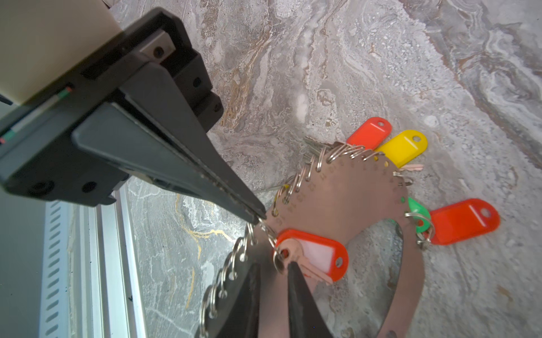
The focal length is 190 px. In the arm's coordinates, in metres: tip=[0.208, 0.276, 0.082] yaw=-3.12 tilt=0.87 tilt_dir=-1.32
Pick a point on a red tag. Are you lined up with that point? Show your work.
Red tag: at (318, 257)
Going straight down, the gripper lands at: (274, 270)
Error right in the picture: about 0.022 m
Error up in the picture: about 0.006 m
Picture right, in the arm's axes = (cos(yaw), sin(yaw)) = (cos(-3.12), sin(-3.12)) = (-1.000, -0.022)
Picture up, in the arm's axes = (-sin(yaw), cos(yaw)) = (0.022, -1.000)
Move = error right * picture right + error up * picture up = 0.022 * (-1.000, -0.022) + 0.006 * (0.022, -1.000) = (-0.022, -0.006) m
New position = tip + move = (0.208, 0.276) + (-0.022, -0.006) = (0.186, 0.270) m
Distance to move = sqrt((-0.022)^2 + (-0.006)^2) = 0.023 m
Lined up (within 0.02 m)? 0.023 >= 0.02, so no
